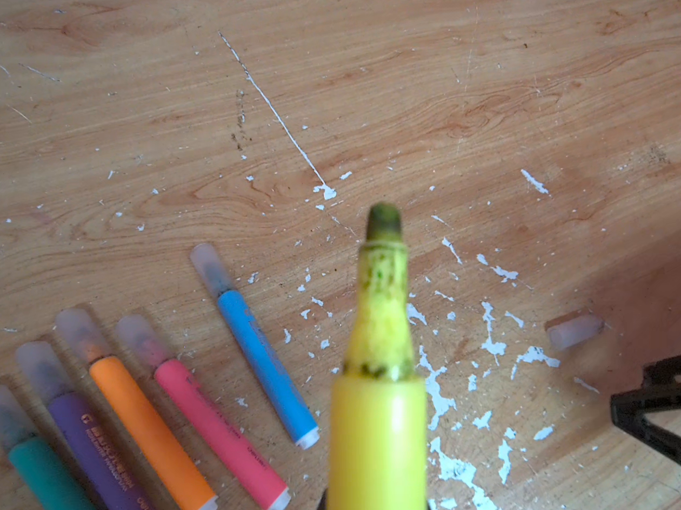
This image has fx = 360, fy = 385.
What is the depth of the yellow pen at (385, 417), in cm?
5.2
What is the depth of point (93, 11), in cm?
30.4
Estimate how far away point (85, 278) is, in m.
0.228
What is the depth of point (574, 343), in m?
0.254
